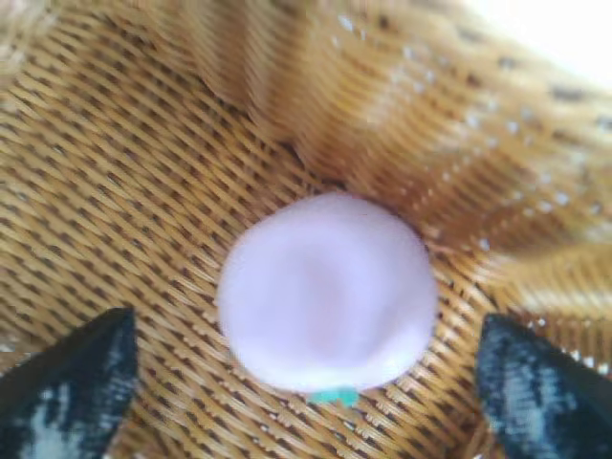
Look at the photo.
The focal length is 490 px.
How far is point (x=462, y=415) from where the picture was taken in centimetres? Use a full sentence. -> The depth at point (x=462, y=415) is 17.7 cm.
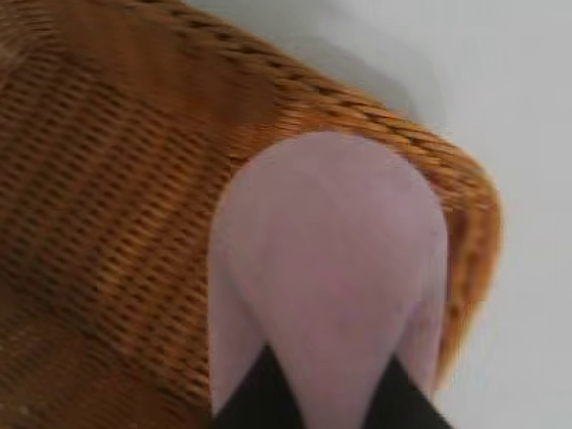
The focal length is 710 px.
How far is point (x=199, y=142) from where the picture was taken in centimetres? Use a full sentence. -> The depth at point (x=199, y=142) is 35.9 cm.
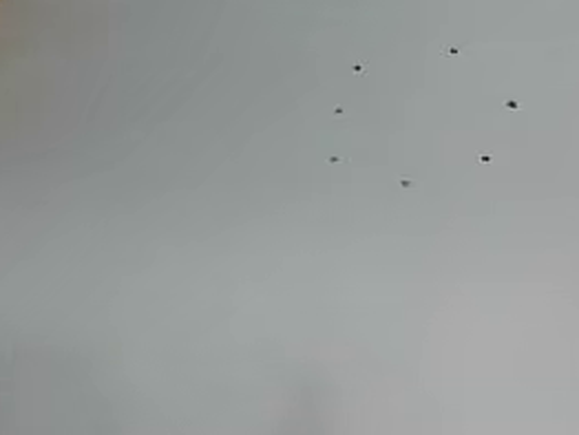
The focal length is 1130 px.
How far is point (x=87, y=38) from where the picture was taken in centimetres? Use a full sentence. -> The depth at point (x=87, y=38) is 54.6 cm.
